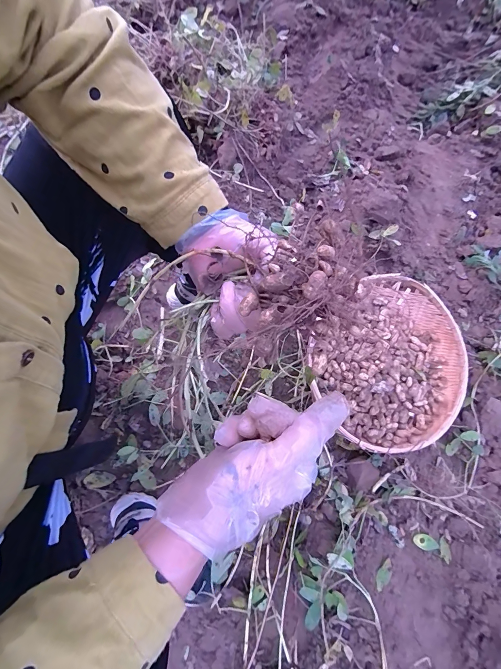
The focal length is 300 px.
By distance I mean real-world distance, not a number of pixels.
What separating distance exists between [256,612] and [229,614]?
62 mm

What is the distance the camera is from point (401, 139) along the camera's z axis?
42.21 inches

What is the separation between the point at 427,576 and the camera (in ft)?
2.05

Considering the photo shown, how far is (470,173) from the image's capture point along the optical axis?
1.04 metres

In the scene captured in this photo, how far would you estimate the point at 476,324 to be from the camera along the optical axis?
2.889 feet

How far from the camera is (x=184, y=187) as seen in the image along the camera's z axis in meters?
0.28

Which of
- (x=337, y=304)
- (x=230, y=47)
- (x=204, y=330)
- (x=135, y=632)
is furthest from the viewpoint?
(x=230, y=47)

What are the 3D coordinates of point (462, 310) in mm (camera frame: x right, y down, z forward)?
(605, -68, 878)

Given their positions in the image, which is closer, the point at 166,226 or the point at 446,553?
the point at 166,226

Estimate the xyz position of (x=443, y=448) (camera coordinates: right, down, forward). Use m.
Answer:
(0.457, 0.271, 0.721)

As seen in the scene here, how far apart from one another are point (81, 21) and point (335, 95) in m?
1.14

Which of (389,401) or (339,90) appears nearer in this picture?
(389,401)

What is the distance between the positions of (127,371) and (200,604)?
485mm

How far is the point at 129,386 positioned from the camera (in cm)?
38.1

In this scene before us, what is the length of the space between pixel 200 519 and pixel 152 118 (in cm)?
31.3

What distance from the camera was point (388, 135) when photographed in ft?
3.49

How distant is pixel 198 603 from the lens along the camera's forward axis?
0.55 metres

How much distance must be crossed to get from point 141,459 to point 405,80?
160.5 centimetres

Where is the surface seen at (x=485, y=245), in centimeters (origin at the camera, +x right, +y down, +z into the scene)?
(69.9, -26.3, 92.3)

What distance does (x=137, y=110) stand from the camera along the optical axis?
26.1 centimetres

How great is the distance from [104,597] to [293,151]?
119.9 cm

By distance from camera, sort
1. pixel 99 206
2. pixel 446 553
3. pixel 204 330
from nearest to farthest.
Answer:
pixel 204 330
pixel 99 206
pixel 446 553

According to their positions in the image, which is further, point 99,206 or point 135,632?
point 99,206
